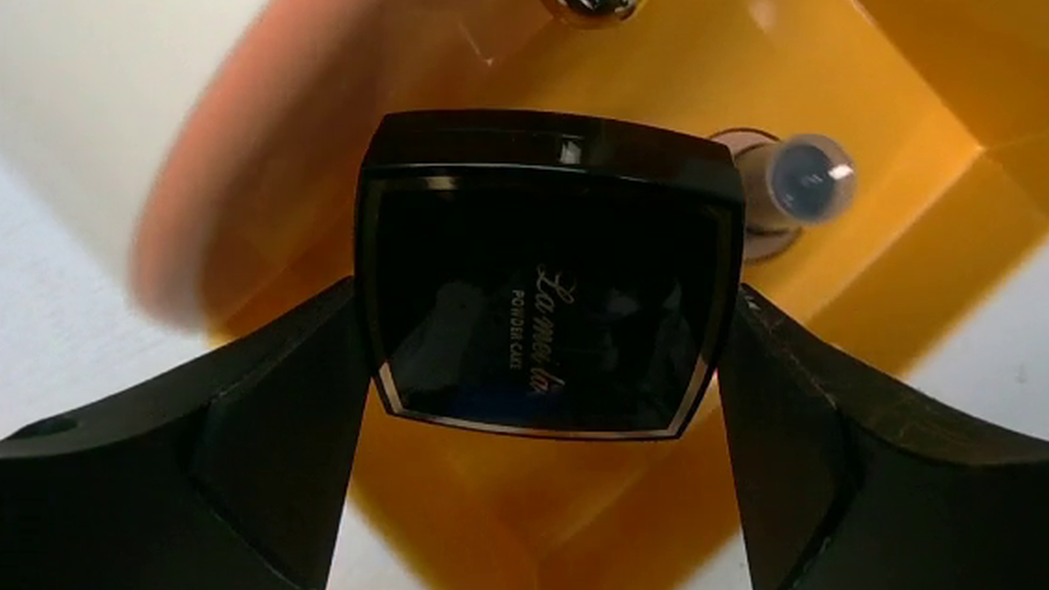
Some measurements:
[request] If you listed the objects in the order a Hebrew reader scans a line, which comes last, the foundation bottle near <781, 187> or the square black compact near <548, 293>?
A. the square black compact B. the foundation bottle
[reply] A. the square black compact
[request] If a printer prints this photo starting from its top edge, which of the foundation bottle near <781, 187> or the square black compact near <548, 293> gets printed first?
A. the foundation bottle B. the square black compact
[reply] A. the foundation bottle
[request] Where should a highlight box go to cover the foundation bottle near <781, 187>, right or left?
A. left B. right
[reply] B. right
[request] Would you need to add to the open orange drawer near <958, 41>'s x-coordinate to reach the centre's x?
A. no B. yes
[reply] A. no
